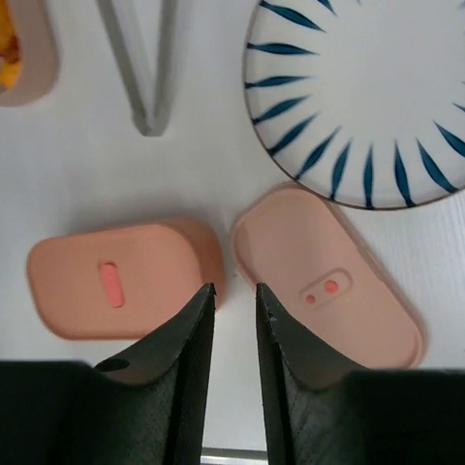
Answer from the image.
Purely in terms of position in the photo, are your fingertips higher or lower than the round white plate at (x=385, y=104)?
lower
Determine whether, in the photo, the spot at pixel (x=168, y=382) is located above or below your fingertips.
below
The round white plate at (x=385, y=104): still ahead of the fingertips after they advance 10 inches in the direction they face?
no
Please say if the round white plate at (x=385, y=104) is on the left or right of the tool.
right
